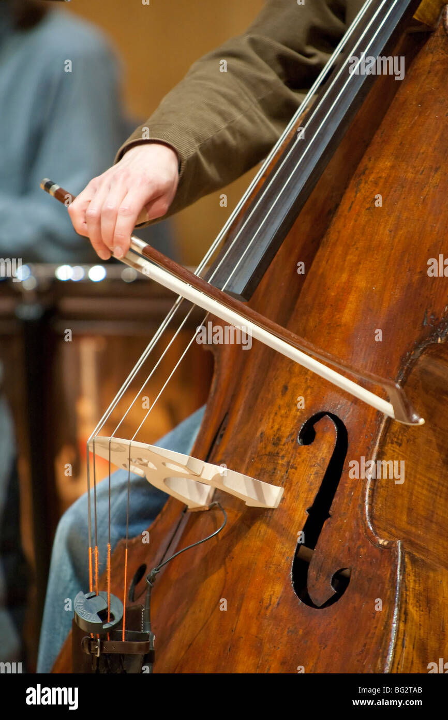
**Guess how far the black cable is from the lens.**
1.26 metres

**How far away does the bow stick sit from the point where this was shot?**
1.22 metres

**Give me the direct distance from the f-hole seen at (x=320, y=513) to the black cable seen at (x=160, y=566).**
0.21 metres

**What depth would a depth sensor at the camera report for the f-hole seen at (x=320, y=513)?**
1.20 metres

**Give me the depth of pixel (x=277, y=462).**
1.24 metres

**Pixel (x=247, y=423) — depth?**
1.30 metres

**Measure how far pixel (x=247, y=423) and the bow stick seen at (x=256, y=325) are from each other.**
0.15 metres

